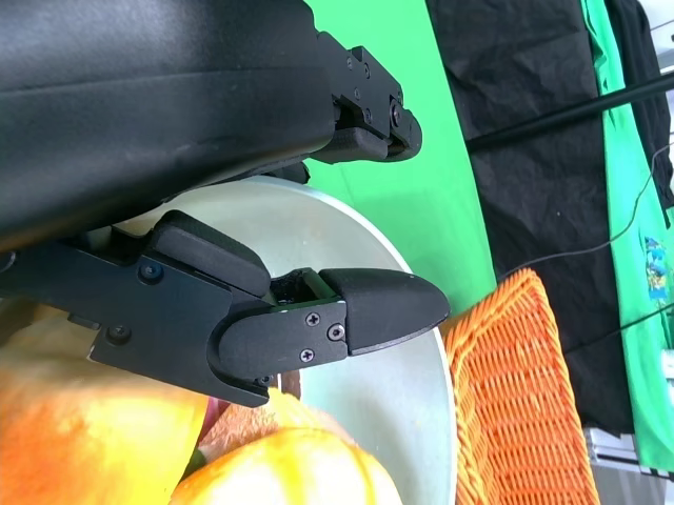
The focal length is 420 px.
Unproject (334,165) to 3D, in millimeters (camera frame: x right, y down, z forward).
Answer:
(-7, -65, 303)

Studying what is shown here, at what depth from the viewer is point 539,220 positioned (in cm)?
76.6

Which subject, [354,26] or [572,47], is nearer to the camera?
[354,26]

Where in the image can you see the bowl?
[405,400]

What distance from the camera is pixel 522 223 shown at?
2.576ft

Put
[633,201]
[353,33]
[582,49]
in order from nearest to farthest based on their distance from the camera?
1. [353,33]
2. [582,49]
3. [633,201]

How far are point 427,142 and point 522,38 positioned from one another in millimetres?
458

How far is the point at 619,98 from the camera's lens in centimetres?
62.3

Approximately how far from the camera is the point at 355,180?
0.318m

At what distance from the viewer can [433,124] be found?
1.382ft

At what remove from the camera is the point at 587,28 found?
2.177 ft

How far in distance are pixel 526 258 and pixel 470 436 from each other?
523 millimetres

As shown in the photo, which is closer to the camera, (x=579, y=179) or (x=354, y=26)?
(x=354, y=26)

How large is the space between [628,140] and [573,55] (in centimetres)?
20.8

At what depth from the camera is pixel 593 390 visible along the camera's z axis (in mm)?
789

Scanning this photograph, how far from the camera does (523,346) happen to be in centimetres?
35.9

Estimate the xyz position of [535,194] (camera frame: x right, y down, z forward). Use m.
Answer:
(0.355, -0.110, 0.758)

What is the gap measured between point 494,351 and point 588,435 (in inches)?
25.37
